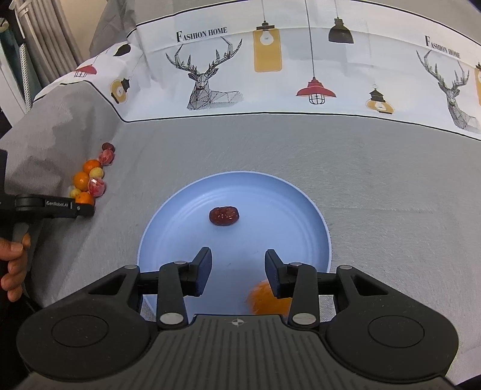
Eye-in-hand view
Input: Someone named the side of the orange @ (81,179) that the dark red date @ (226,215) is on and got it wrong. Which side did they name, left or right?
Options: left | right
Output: left
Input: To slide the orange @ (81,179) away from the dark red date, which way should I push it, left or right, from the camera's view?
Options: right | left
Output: left
